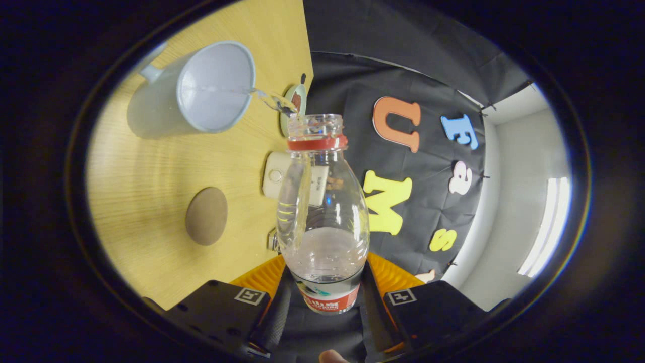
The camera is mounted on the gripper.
- How far away from the viewer does the spot at pixel (248, 182) sit?
- 38.2 cm
- Is the camera closer to the spot at pixel (450, 131) than to the coaster at (206, 216)? Answer yes or no.
- no
- Looking at this photo, would you say the spot at pixel (293, 194) is nearer to the camera than the spot at pixel (213, 210)? Answer yes or no.
- yes
- From the camera, how far is the spot at pixel (426, 135)?
- 81.6 cm
- So how far away from us is the spot at pixel (411, 134) in this picture?
- 80.2 cm
- What's the camera depth reading for the spot at pixel (380, 118)?
- 76.8 cm
